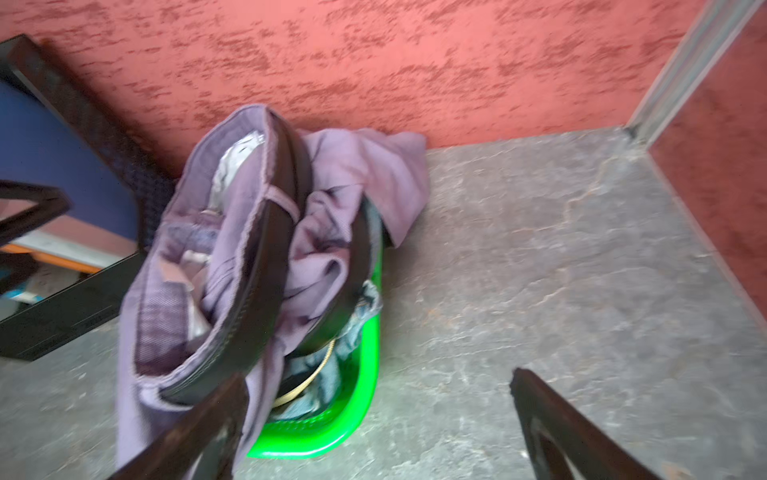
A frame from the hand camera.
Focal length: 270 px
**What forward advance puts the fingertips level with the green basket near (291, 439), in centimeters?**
I'd say 7 cm.

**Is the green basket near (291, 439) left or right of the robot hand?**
My answer: left.

